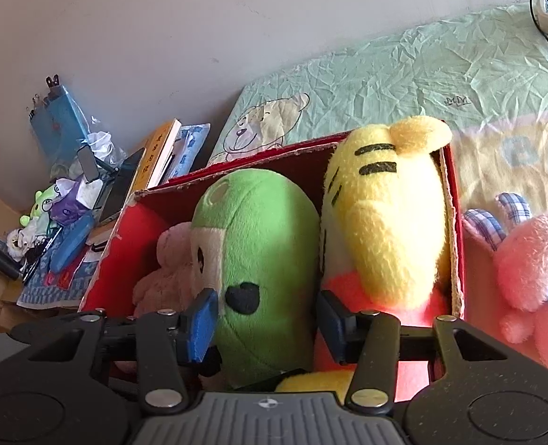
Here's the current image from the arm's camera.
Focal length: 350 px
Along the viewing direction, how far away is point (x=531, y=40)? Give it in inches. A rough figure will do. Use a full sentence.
Relative to the camera, point (x=531, y=40) sits at a depth of 14 in.
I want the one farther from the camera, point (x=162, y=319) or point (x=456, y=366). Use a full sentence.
In this photo, of point (x=162, y=319) and point (x=456, y=366), the more distant one is point (x=162, y=319).
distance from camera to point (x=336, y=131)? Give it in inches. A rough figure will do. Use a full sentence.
Along the camera's viewing axis, point (x=336, y=131) is 18 in out.
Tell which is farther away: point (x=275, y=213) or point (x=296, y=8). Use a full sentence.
Of the pair point (x=275, y=213) and point (x=296, y=8), the one farther out is point (x=296, y=8).
